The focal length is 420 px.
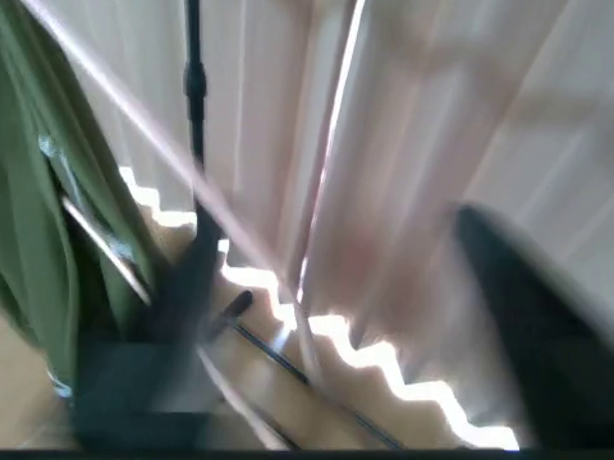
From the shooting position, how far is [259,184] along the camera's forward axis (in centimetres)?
98.9

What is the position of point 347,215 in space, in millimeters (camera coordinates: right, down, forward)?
(91, -32, 929)

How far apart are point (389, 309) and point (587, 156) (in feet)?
1.94

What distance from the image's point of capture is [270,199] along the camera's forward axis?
997mm

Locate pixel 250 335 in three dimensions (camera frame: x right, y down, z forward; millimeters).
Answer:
(-160, 300, 1185)

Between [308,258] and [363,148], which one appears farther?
[308,258]

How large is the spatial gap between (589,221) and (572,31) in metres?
0.30

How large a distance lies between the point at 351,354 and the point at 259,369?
26.2 centimetres

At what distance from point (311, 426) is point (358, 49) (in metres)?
0.88

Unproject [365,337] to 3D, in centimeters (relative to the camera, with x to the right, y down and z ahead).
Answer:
(16.9, 31.2, 119.6)

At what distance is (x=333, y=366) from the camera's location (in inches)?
45.50

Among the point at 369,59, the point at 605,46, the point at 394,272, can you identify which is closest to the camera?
the point at 605,46

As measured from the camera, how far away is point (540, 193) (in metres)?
0.67

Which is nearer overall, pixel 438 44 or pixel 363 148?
pixel 438 44

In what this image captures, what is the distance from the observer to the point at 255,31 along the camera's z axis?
725mm

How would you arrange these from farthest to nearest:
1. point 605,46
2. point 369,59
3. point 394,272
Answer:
1. point 394,272
2. point 369,59
3. point 605,46

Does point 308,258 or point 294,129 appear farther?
point 308,258

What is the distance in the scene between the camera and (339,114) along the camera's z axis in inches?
30.65

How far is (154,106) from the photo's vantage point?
1.01 metres

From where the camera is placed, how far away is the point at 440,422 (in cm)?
109.1

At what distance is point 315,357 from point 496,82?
0.84 metres

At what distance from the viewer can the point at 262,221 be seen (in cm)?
107.7

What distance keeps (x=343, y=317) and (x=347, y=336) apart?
0.212 feet
